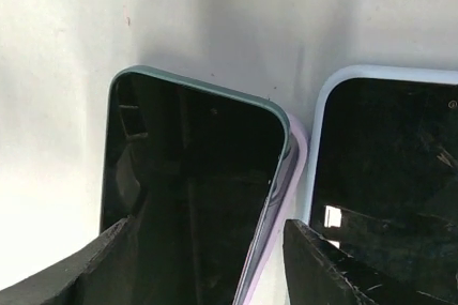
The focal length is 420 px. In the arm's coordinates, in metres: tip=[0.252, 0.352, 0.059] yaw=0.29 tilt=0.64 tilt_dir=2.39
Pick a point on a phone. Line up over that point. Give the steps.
Phone: at (421, 174)
Going straight down, the gripper lands at: (230, 206)
Error right in the picture ≈ 0.068 m
Error up in the picture ≈ 0.018 m
Picture right, in the arm's axes = (cos(yaw), sin(yaw)) = (cos(0.29), sin(0.29)) = (0.958, 0.286)
Picture up, in the arm's axes = (-sin(yaw), cos(yaw)) = (-0.286, 0.958)
Move = error right × picture right + error up × picture up = 0.068 × (0.958, 0.286) + 0.018 × (-0.286, 0.958) = (0.060, 0.037) m
New position = tip + move = (0.252, 0.352) + (0.060, 0.037) = (0.312, 0.389) m
Length of the move = √(0.060² + 0.037²) = 0.070 m
Lined up to begin with (within 0.02 m)? 0.070 ≥ 0.02, so no
